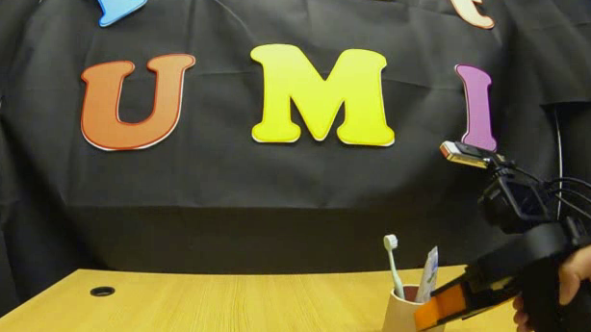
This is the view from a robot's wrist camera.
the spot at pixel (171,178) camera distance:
61.8 cm.
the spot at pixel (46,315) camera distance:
31.4 cm.
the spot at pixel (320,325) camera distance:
40.5 cm.
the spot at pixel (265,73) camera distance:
69.6 cm.
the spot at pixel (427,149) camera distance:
74.3 cm.
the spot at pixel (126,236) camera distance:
58.1 cm.
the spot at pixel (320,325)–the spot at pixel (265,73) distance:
60.3 cm.
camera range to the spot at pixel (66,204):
55.0 cm.
